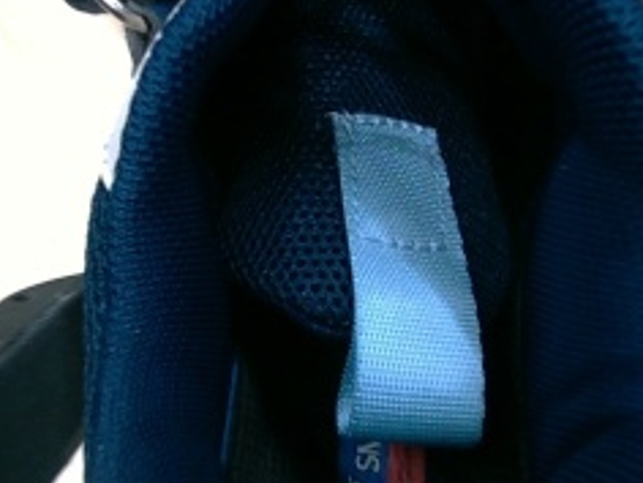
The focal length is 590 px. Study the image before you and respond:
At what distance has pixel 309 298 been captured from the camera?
0.073m

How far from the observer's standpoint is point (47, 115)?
181 mm

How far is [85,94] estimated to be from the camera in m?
0.183

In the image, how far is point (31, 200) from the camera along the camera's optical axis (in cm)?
16.8

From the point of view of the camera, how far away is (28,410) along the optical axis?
7.1 centimetres

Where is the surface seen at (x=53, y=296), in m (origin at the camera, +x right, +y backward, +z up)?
(-0.036, -0.081, -0.007)

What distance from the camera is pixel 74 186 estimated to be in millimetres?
169

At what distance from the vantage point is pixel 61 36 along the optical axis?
19.5 cm

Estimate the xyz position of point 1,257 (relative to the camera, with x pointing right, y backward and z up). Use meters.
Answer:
(-0.086, -0.160, -0.004)

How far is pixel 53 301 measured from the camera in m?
0.079

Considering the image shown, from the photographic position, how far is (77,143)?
0.175 m
